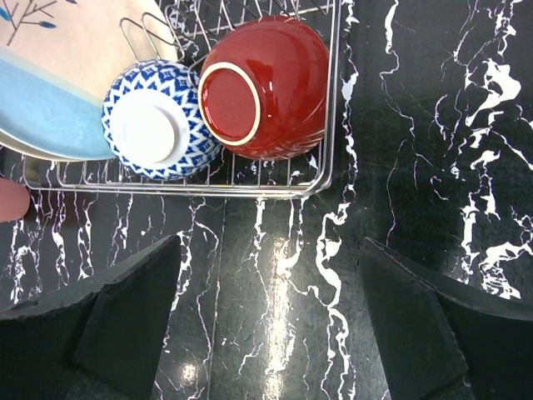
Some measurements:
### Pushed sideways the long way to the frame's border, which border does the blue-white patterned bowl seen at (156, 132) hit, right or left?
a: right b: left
a

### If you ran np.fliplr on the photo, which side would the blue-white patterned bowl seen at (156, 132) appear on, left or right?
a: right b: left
a

